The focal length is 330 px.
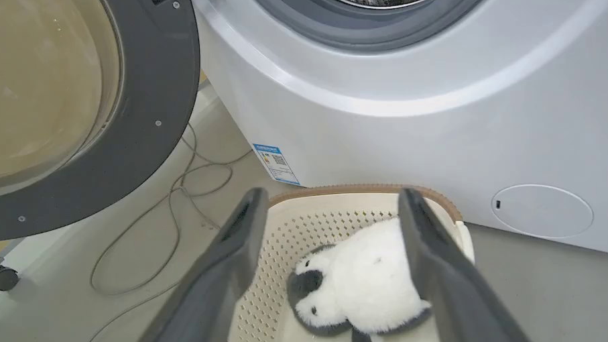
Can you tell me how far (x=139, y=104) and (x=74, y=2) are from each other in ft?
0.435

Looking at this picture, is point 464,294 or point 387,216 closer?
point 464,294

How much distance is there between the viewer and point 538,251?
1.492 ft

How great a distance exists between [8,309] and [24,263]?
14.0 cm

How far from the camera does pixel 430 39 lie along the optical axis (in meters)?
0.339

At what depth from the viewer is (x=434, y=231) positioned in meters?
0.087

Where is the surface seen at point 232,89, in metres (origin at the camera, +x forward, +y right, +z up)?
(0.553, -0.116, 0.134)

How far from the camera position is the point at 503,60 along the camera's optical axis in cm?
30.9

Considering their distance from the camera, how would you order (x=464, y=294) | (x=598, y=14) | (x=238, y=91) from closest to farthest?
(x=464, y=294), (x=598, y=14), (x=238, y=91)

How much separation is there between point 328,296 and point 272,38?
351mm

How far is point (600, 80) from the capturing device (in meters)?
0.260

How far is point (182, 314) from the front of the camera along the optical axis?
2.67 inches

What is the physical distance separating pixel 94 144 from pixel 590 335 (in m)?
0.673

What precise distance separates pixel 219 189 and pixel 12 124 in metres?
0.488

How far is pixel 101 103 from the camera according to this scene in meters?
0.415

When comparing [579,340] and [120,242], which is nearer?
[579,340]

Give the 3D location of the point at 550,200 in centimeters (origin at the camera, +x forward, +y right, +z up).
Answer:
(38.0, 30.2, -3.6)

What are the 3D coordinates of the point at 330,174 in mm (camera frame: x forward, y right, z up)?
(592, 49, -6)

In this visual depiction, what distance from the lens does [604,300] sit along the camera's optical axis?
15.06 inches

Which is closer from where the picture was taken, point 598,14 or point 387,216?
point 598,14

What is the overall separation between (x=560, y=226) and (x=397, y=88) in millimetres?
281

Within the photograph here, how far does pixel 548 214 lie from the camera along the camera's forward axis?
1.308ft

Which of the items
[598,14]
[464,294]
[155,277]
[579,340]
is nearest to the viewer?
[464,294]
